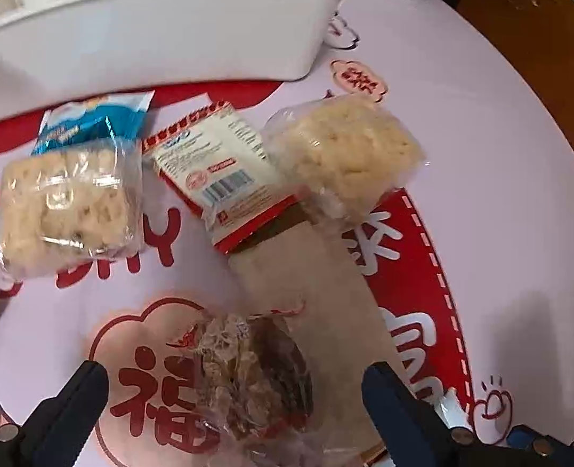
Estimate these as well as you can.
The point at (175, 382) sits 13 centimeters from the camera.
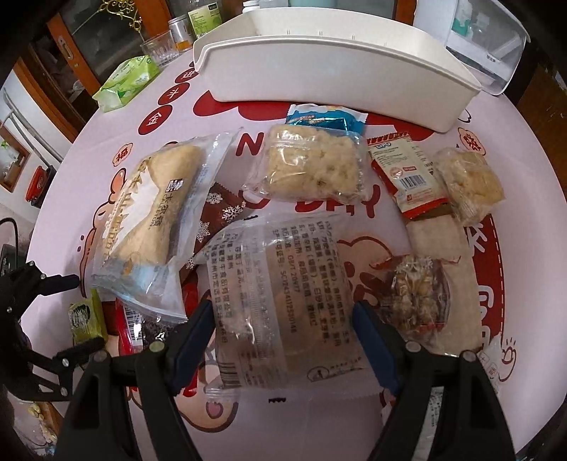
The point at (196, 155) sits 15 centimeters from the camera.
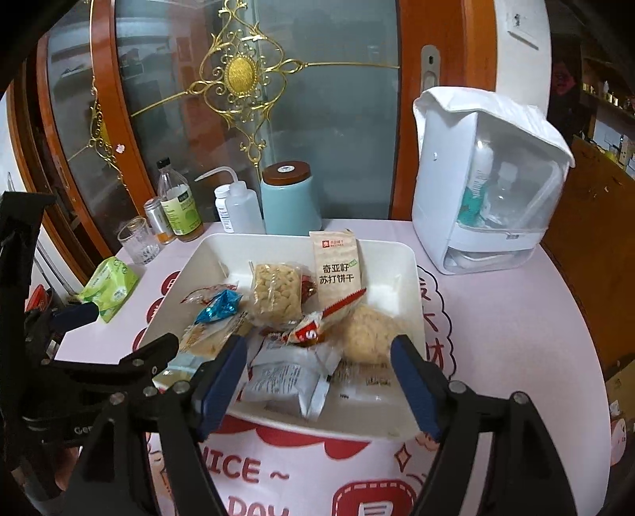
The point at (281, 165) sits 41 centimeters from the camera.
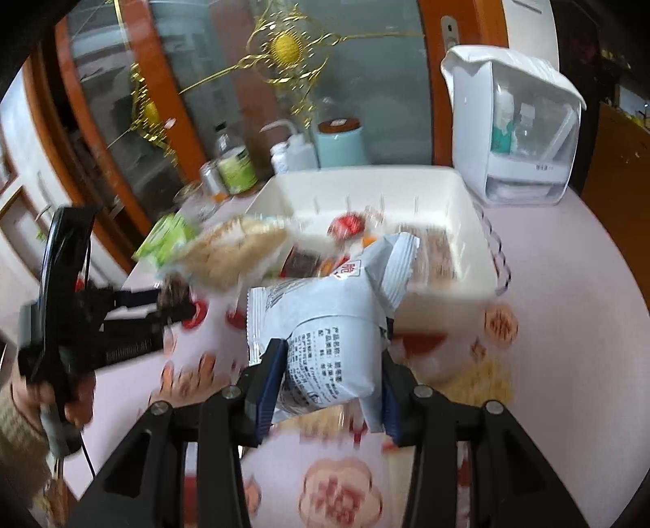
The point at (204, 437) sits 5 centimeters from the camera.
